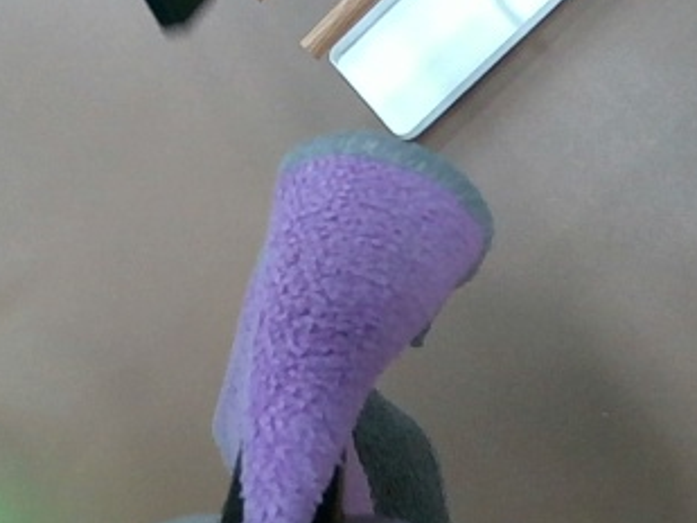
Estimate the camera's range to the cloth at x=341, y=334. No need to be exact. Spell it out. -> Fourteen centimetres
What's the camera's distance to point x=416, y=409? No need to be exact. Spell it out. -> Fifty centimetres
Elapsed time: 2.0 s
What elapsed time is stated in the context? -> The stated elapsed time is 2.0 s.
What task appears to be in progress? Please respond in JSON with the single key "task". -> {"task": "holding or moving a cloth with a gripper"}
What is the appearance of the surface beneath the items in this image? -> The surface is plain, smooth and brownish.
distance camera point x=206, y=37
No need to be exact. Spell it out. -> Sixty-nine centimetres
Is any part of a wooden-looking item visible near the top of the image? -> Yes, part of a wooden-looking item is visible near the top.
